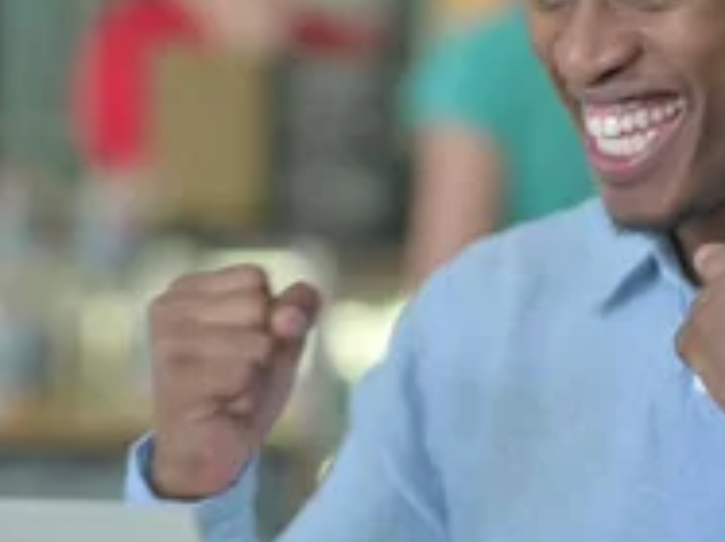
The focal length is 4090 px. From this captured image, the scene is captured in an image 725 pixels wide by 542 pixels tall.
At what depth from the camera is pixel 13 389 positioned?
479 centimetres

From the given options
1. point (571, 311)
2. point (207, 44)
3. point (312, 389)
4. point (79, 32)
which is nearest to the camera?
point (571, 311)

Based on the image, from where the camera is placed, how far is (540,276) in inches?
87.0

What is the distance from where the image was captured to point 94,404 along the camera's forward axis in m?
4.97

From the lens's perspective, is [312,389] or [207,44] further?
[207,44]

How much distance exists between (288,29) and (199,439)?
14.3 feet

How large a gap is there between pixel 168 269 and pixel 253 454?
399 cm

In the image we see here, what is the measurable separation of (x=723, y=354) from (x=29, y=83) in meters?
8.06

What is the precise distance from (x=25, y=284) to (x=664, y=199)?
9.71 feet

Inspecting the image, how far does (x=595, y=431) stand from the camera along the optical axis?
214 cm

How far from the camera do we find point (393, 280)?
22.8 feet

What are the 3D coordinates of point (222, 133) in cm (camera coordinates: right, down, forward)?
(-21, -21, 626)

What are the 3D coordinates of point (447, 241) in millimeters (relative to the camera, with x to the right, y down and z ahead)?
(90, -31, 4310)

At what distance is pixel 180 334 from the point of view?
78.9 inches

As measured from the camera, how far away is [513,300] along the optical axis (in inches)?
86.9

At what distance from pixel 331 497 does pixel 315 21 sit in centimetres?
433

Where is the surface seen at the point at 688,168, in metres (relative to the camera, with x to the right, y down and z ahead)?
(0.16, -0.05, 1.98)

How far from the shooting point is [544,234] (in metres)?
2.23

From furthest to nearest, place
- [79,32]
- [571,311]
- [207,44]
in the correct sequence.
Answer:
[79,32], [207,44], [571,311]

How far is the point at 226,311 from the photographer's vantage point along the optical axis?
1993mm

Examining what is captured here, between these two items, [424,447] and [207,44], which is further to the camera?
[207,44]

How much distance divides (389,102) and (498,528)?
463cm

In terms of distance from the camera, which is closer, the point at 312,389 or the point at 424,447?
the point at 424,447
